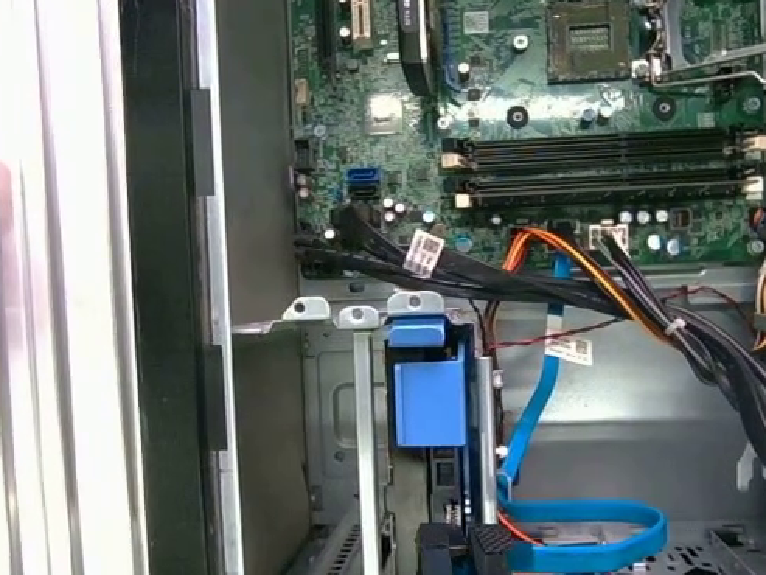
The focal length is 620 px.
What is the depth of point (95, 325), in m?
0.368
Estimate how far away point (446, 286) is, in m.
0.271
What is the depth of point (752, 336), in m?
0.319
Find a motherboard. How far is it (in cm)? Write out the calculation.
Position in the image: (480, 98)
Edge pixels: (292, 101), (765, 101)
Span in the image = 765 - 292 = 473 px
True span ≈ 24.5 cm
Distance from the camera = focal length * true span / span in the image = 620 * 24.5 / 473 = 32.1 cm
